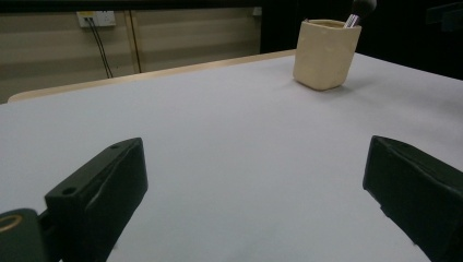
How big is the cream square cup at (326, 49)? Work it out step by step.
True size ≈ 13.6 cm
Endpoints: (318, 90), (332, 20)
Size in pixels = √((332 - 318)² + (90 - 20)²) = 71 px
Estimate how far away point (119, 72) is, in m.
1.406
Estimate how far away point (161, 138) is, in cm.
28.9
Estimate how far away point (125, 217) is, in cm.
7.4
